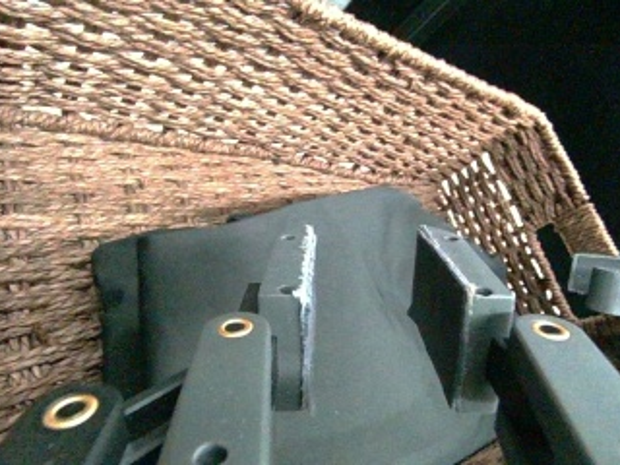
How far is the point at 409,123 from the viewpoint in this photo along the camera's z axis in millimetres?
299

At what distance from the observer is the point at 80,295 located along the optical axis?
18.7cm

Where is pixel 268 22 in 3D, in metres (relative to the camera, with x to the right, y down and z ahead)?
(-0.018, -0.093, 0.185)

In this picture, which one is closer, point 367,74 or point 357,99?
point 367,74

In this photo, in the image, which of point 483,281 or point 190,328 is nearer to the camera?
point 483,281

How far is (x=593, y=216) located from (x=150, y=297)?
320mm

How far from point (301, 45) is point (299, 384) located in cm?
17.2

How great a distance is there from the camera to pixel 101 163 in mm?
219

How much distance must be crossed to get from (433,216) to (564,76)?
1.18 metres

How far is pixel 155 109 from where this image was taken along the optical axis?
22.3 cm

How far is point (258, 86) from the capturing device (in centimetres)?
22.5

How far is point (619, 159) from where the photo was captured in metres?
1.10

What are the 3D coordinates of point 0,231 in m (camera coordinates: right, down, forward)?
(-0.128, 0.000, 0.179)

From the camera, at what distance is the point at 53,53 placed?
0.17 m

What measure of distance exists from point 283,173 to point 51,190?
0.14 meters

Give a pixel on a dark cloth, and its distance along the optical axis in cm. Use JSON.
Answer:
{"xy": [200, 270], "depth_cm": 13.9}

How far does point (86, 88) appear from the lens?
19.7 centimetres

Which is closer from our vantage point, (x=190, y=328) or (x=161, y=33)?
(x=190, y=328)
